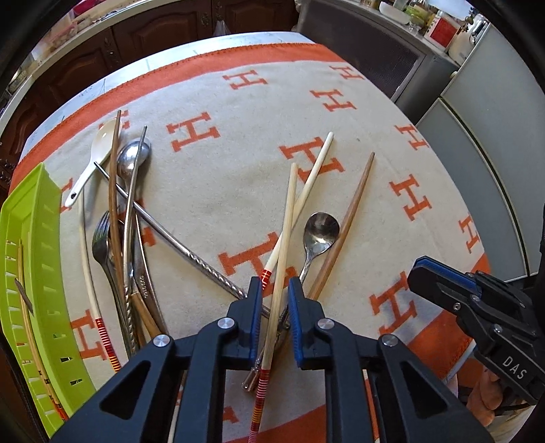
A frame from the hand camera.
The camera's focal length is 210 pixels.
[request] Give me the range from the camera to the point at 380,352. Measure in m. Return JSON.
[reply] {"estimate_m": 0.06}
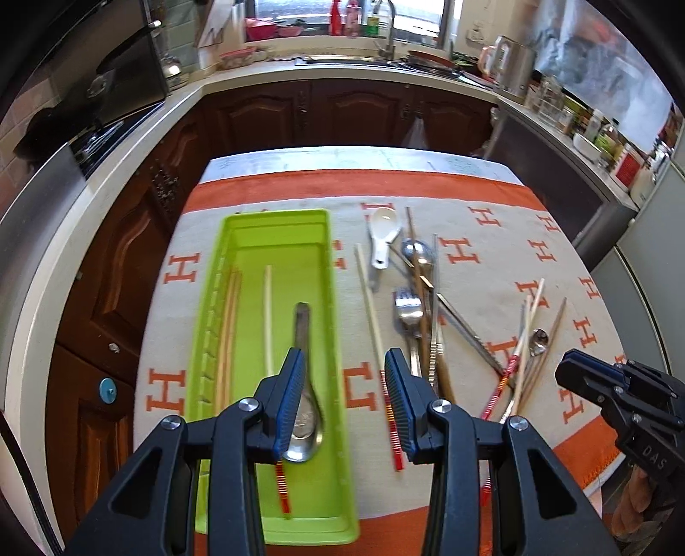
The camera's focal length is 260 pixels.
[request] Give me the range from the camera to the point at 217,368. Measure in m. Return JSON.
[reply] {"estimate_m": 0.21}
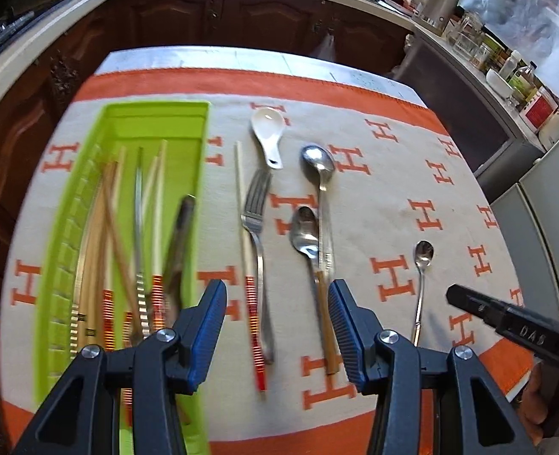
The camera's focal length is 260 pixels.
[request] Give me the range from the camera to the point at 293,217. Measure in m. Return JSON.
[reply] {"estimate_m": 0.24}
